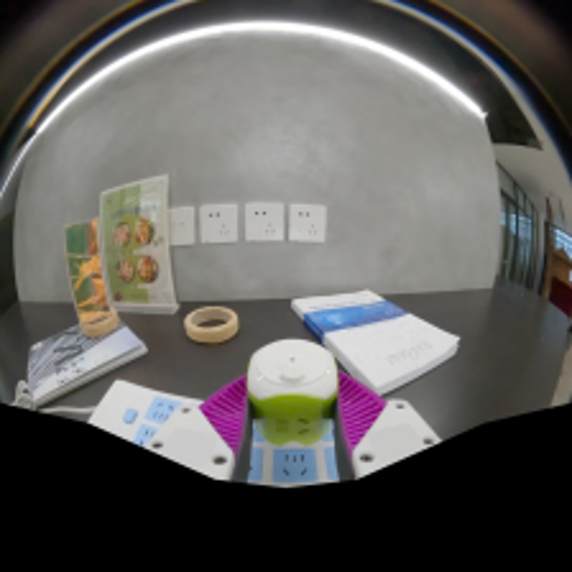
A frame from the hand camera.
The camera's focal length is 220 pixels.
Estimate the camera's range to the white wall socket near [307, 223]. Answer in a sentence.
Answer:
Along the camera's viewing axis, the white wall socket near [307, 223] is 55.4 cm out.
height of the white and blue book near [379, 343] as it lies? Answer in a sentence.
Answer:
In this pose, the height of the white and blue book near [379, 343] is 3.5 cm.
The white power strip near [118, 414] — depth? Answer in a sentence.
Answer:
The camera is separated from the white power strip near [118, 414] by 17.1 cm.
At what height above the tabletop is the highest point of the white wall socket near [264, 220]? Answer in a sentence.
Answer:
The top of the white wall socket near [264, 220] is 26.1 cm above the tabletop.
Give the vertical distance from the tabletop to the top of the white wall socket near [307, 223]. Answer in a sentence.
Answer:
The top of the white wall socket near [307, 223] is 25.7 cm above the tabletop.
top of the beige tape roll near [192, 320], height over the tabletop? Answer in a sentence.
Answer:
The top of the beige tape roll near [192, 320] is 3.8 cm above the tabletop.
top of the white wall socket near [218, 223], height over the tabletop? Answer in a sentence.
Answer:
Measured up from the tabletop, the highest point of the white wall socket near [218, 223] is at 26.0 cm.
